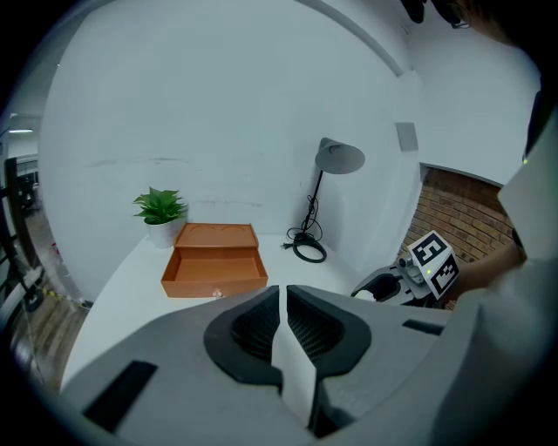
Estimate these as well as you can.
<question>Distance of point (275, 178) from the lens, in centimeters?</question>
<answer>about 54.1 centimeters</answer>
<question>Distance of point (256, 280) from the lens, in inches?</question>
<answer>about 11.4 inches</answer>
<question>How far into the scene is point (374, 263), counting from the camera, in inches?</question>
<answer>about 40.4 inches</answer>
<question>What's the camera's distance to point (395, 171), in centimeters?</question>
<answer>about 81.2 centimeters</answer>
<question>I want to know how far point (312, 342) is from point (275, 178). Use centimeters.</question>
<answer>about 54.4 centimeters</answer>
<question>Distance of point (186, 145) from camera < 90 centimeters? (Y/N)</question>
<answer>Y</answer>
